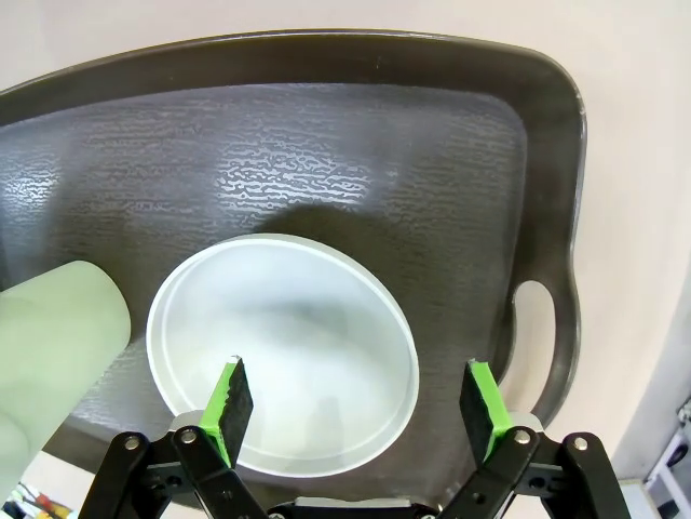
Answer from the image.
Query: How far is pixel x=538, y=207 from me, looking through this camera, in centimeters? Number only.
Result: 16.3
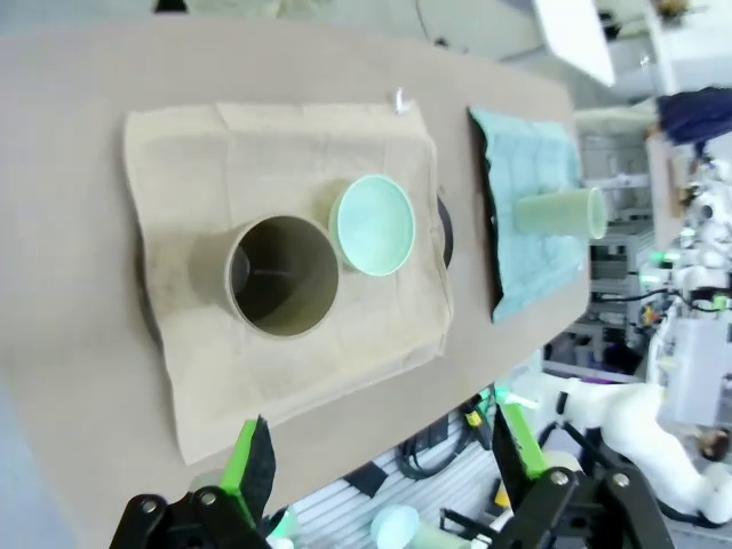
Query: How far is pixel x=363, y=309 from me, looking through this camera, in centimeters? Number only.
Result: 51.7
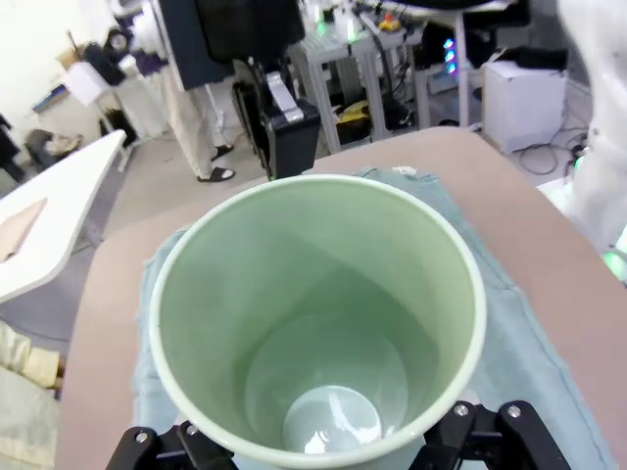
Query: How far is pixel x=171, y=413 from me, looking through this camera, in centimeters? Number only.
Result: 25.0
